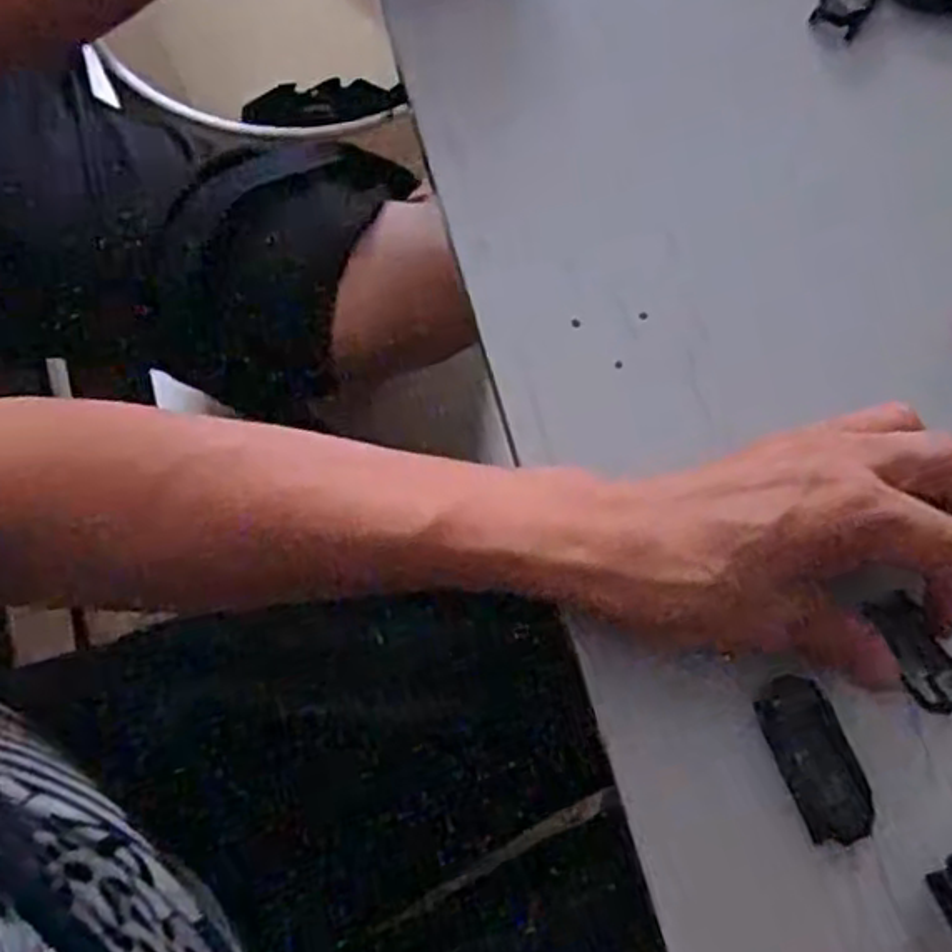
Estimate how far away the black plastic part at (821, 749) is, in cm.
32.2
